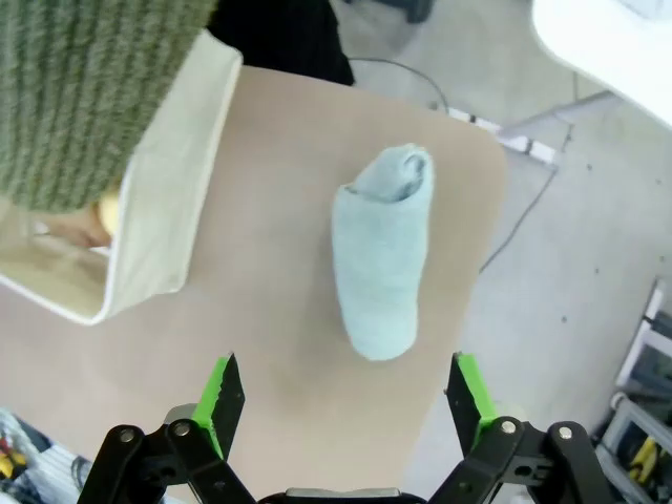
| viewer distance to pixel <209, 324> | 413 mm. |
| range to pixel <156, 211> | 298 mm. |
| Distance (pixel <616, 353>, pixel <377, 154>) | 1624 mm. |
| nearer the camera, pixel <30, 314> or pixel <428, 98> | Pixel <30, 314>. |
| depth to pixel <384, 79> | 1203 mm. |
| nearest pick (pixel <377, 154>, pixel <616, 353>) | Pixel <377, 154>. |
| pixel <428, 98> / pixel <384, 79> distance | 165 mm. |
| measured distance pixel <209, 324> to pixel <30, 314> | 301 mm. |
